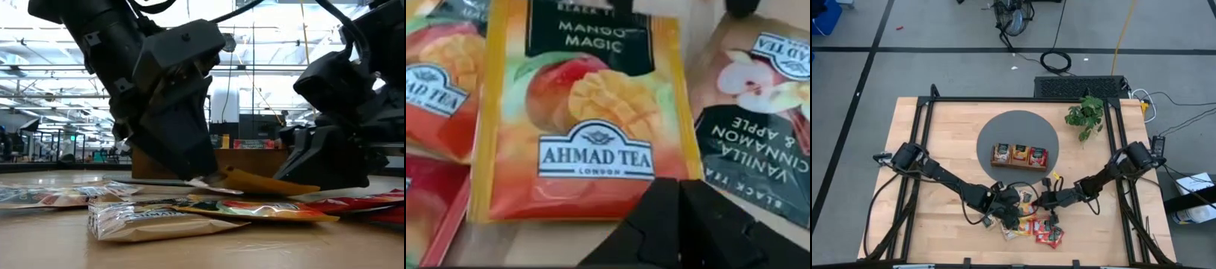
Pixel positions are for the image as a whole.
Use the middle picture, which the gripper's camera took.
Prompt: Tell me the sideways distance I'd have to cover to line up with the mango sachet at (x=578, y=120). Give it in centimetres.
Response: Left: 2.8 cm

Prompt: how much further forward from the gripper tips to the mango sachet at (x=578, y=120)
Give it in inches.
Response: ~0.3 in

